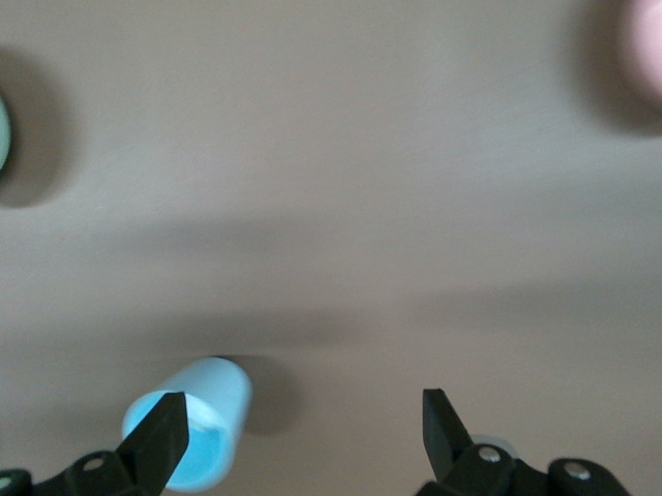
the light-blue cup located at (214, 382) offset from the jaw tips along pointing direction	15 cm.
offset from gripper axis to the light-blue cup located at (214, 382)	8 cm left and 6 cm down.
